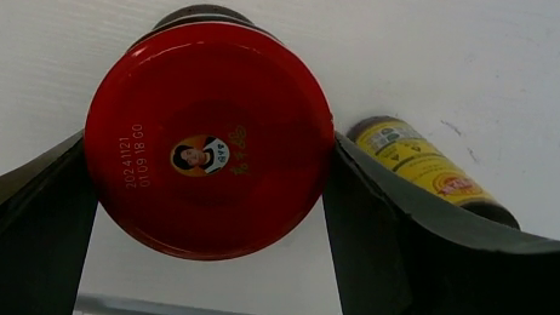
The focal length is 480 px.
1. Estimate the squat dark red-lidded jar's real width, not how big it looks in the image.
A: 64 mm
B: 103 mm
A
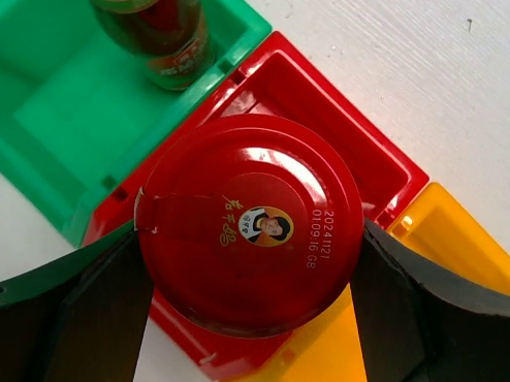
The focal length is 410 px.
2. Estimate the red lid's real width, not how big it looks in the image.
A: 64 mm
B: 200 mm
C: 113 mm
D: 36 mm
A
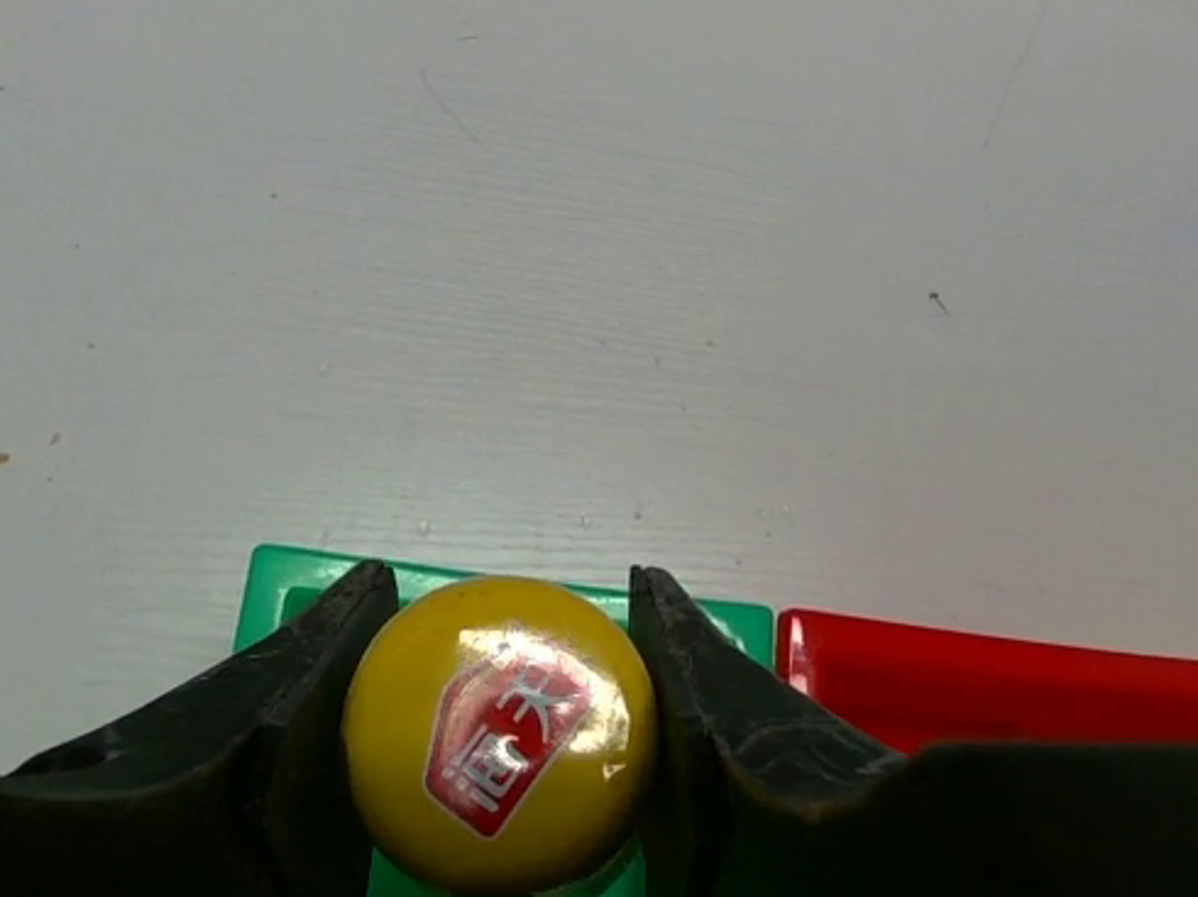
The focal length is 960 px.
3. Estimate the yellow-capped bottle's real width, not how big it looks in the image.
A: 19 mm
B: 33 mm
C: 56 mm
B
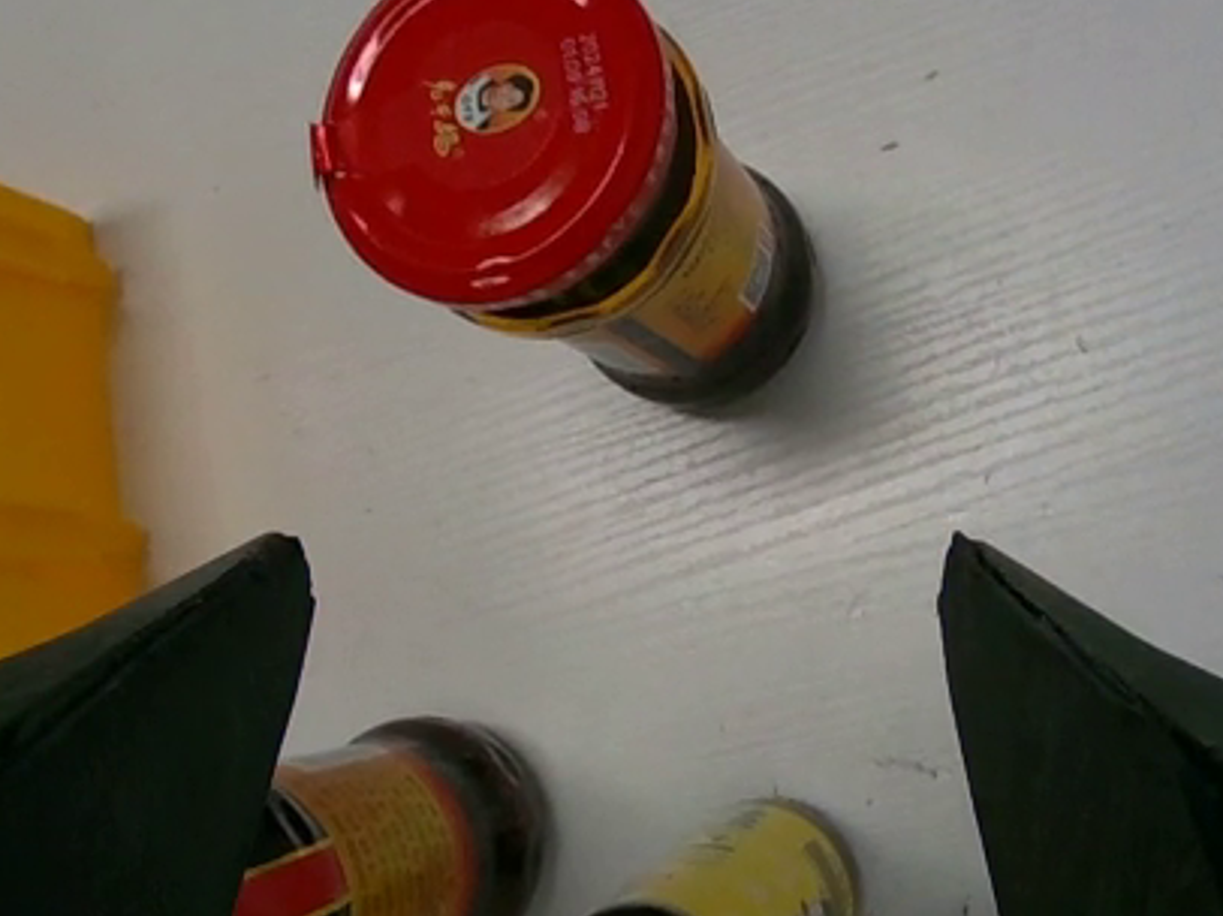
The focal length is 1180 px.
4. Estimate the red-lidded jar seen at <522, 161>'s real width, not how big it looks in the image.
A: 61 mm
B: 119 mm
A
